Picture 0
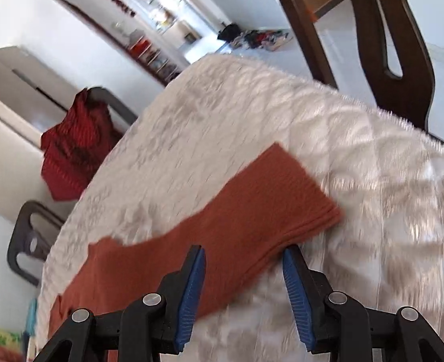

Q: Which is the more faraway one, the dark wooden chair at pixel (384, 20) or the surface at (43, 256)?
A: The surface at (43, 256).
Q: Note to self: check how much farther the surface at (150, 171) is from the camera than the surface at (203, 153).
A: 0.068 m.
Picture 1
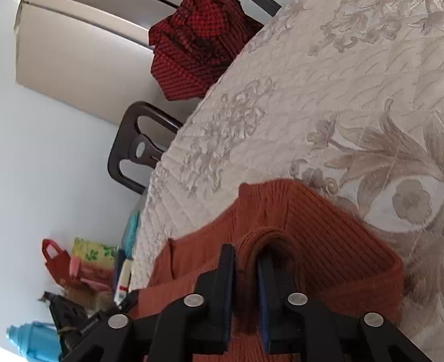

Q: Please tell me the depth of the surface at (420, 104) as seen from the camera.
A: 0.092 m.
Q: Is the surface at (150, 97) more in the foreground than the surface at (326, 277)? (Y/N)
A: N.
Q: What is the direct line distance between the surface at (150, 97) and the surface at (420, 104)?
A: 1.129 m.
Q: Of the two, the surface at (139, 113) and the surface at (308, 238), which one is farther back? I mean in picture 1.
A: The surface at (139, 113).
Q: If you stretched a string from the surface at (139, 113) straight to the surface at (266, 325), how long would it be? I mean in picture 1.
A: 0.834 m.
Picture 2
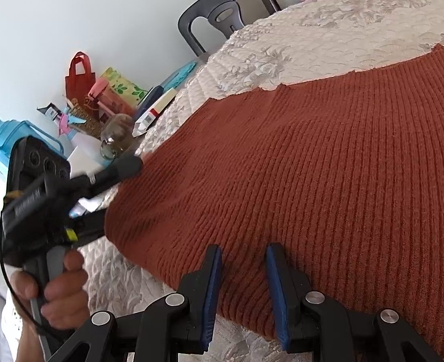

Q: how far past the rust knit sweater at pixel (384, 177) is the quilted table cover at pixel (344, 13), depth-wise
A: 0.179 m.
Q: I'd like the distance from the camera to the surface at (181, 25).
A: 0.815 m.
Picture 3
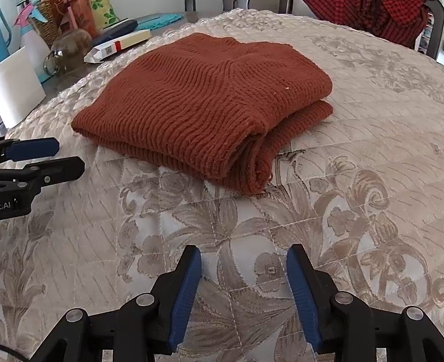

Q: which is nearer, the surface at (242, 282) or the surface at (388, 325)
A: The surface at (388, 325).
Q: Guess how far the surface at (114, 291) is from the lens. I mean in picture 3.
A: 0.113 m.
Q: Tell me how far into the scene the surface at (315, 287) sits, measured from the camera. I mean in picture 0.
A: 0.076 m.
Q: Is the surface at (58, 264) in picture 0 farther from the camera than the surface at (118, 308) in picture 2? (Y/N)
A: Y.
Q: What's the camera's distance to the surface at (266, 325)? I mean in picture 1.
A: 0.068 m.
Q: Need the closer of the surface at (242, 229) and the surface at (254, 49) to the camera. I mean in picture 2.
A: The surface at (242, 229).
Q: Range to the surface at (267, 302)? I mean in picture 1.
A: 0.076 m.
